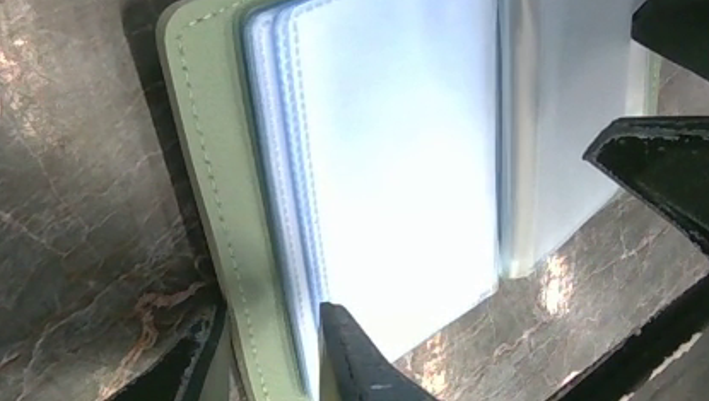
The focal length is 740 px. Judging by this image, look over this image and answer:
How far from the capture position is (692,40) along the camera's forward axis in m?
0.208

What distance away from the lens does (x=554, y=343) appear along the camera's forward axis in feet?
0.835

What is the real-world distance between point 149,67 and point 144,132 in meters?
0.011

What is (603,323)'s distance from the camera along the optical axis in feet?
0.907

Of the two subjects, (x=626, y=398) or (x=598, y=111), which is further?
(x=626, y=398)

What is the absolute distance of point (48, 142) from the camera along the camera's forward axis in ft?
0.372

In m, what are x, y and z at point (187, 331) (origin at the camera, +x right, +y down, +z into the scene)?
(-0.029, 0.022, 0.123)

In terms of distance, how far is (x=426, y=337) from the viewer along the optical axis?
0.193 m

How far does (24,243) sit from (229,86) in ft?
0.143

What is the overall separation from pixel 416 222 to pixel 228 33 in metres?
0.067

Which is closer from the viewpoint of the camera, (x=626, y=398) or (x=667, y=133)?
(x=667, y=133)

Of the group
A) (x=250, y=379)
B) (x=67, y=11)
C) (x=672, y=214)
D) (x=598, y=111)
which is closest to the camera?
(x=67, y=11)

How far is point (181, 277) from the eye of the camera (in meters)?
0.140

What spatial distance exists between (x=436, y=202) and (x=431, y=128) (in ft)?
0.063

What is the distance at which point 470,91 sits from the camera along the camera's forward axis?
0.563 feet

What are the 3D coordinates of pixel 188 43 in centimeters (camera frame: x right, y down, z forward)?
(-2.7, -2.6, 12.1)

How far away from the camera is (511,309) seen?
228 millimetres

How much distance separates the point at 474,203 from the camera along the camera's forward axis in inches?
7.34

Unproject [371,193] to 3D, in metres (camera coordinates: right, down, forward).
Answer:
(0.003, -0.001, 0.158)

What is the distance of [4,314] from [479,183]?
11.4cm

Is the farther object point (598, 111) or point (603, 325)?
point (603, 325)

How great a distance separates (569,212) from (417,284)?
63 mm

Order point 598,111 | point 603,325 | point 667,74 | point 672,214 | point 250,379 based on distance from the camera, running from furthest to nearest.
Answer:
point 603,325, point 667,74, point 598,111, point 672,214, point 250,379
